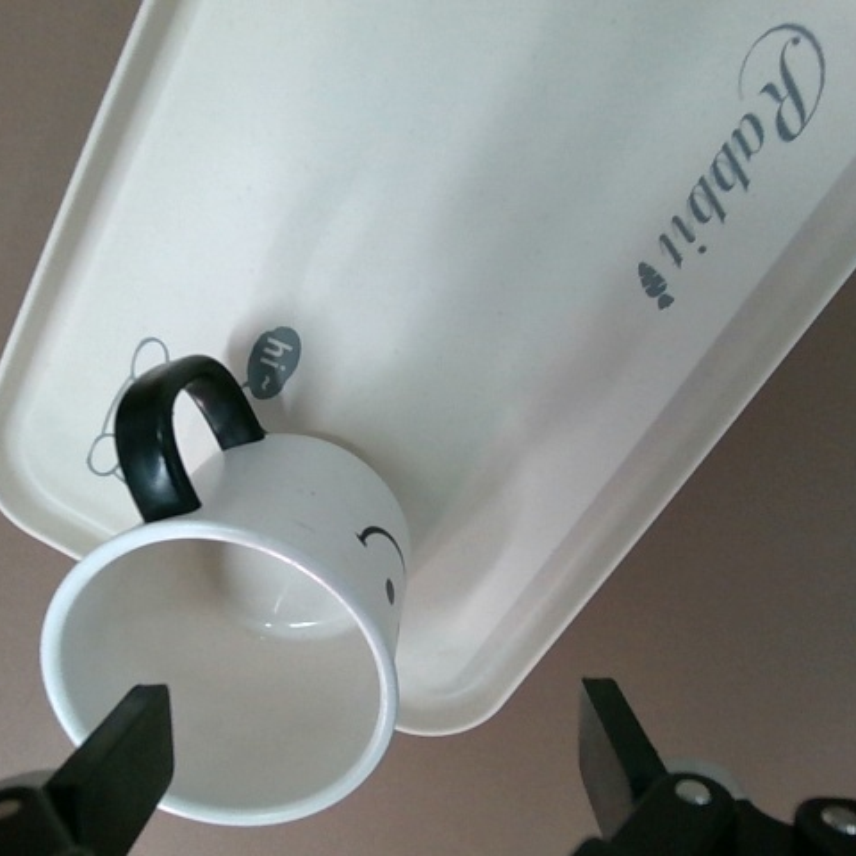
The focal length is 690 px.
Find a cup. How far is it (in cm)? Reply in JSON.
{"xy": [252, 596], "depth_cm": 26.7}
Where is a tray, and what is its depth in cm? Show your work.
Position in the image: (502, 248)
Opposite edges: (118, 67), (751, 396)
Span in the image = √((751 − 118)² + (396 − 67)²) = 713 px
Actual span ≈ 23.0 cm
Distance = focal length × actual span / span in the image = 690 × 23.0 / 713 = 22.3 cm
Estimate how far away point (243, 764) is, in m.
0.206
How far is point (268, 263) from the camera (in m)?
0.231
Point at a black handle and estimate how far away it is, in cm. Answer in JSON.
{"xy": [157, 480], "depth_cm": 17.4}
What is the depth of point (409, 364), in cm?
23.8
